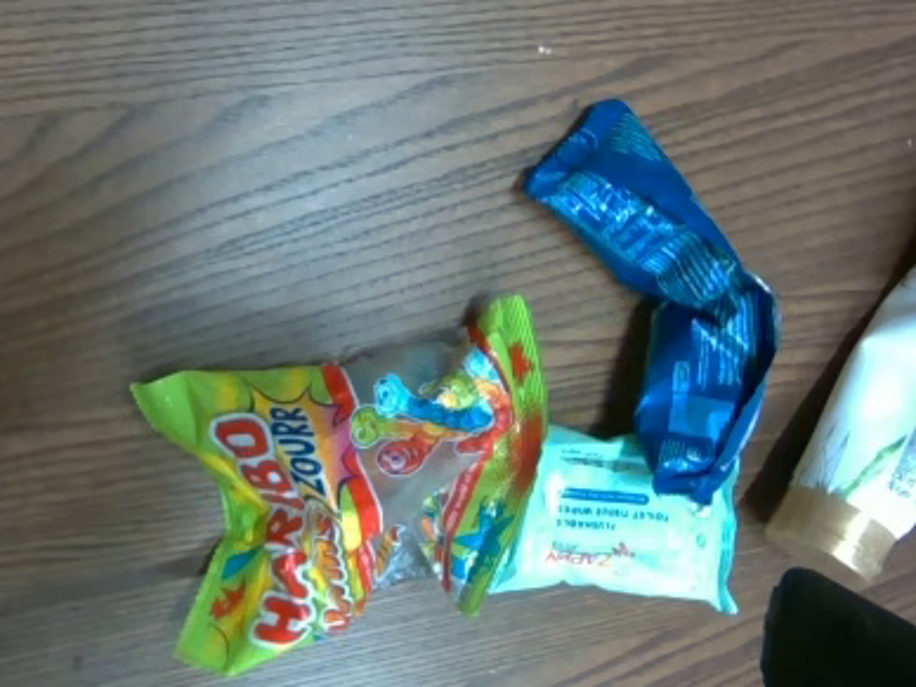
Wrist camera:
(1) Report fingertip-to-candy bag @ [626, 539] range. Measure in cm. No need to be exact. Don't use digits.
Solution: Twenty-eight centimetres.
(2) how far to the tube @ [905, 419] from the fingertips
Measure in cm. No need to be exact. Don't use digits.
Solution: Thirty-six centimetres.
